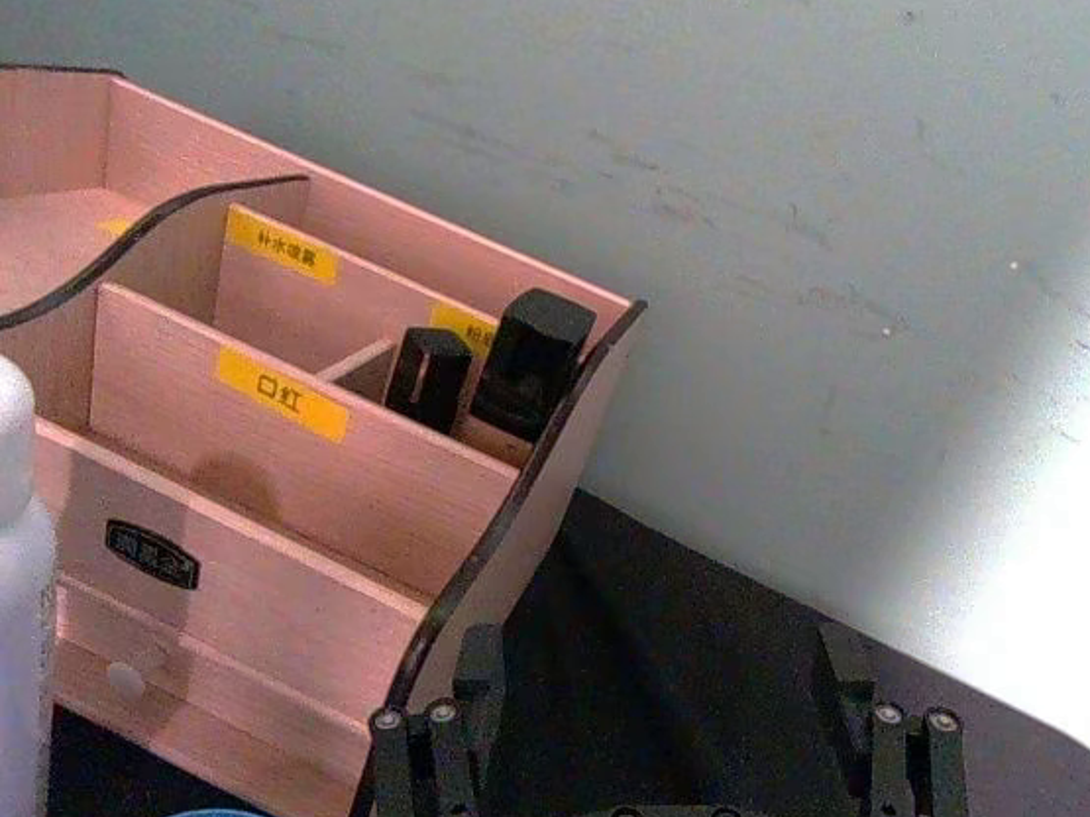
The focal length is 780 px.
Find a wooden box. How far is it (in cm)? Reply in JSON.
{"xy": [211, 295], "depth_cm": 31.6}
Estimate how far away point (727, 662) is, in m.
0.357
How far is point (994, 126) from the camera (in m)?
0.340
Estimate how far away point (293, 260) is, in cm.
30.5
